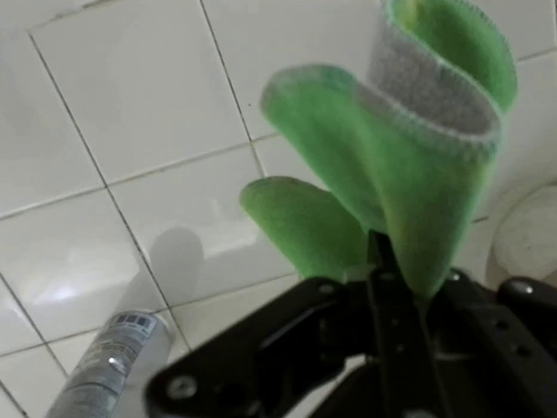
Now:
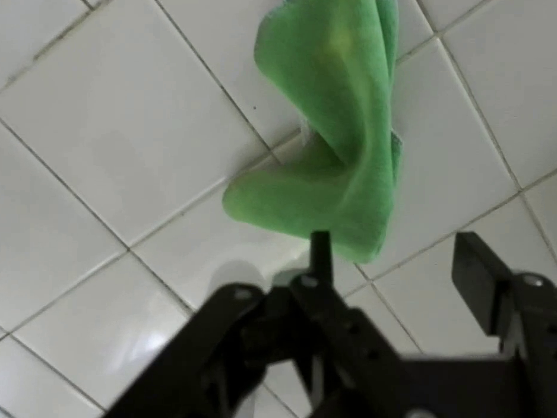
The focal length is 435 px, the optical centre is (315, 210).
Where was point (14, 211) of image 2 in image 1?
[17, 123]
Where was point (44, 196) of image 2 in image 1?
[49, 120]
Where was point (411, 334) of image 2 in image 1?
hidden
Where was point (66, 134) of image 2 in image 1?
[87, 75]
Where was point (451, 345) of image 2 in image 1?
hidden
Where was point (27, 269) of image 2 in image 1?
[8, 176]
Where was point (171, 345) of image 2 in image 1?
on the gripper
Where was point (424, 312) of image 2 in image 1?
hidden
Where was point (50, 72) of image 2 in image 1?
[93, 22]
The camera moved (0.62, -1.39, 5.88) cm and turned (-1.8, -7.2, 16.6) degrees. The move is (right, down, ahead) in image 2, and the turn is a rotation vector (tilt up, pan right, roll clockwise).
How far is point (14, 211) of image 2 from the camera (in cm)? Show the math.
Match in image 1: (17, 123)
Lens distortion: small
With the camera's turn undone = (17, 123) rotated by (1.8, 7.2, -16.6) degrees = (77, 191)
Shift in x = 77 − 14 = 63 px
Pixels from centre = 77 − 315 = -238 px
Depth = (focal length × move right − pixels from centre × move ahead) ÷ shift = (435 × 0.62 − (-238) × 5.88) ÷ 63 = (269.7 − (-1399.44)) ÷ 63 = 1669.14 ÷ 63 = 26.5 cm
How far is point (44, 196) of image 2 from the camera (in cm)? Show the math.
Match in image 1: (49, 120)
Lens distortion: small
With the camera's turn undone = (49, 120) rotated by (1.8, 7.2, -16.6) degrees = (102, 180)
Shift in x = 102 − 44 = 58 px
Pixels from centre = 102 − 315 = -213 px
Depth = (focal length × move right − pixels from centre × move ahead) ÷ shift = (435 × 0.62 − (-213) × 5.88) ÷ 58 = (269.7 − (-1252.44)) ÷ 58 = 1522.14 ÷ 58 = 26.2 cm
